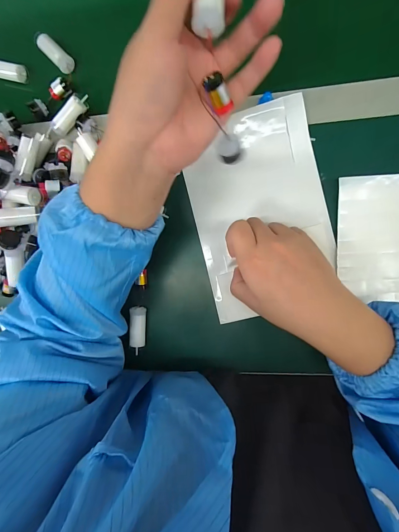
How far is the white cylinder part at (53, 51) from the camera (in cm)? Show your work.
Edge pixels: (37, 35), (73, 71)
Real size ≈ 6.6 cm
Size in pixels = √((73 - 37)² + (71 - 35)²) = 51 px
Focal length ≈ 280 px
Depth = focal length · real size / size in pixels = 280 · 6.6 / 51 = 36.2 cm
